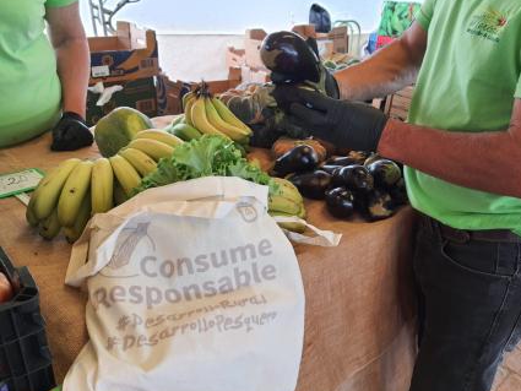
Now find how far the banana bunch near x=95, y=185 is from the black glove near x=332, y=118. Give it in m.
0.54 m
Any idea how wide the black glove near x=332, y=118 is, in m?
0.09 m
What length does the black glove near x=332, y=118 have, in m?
0.26 m
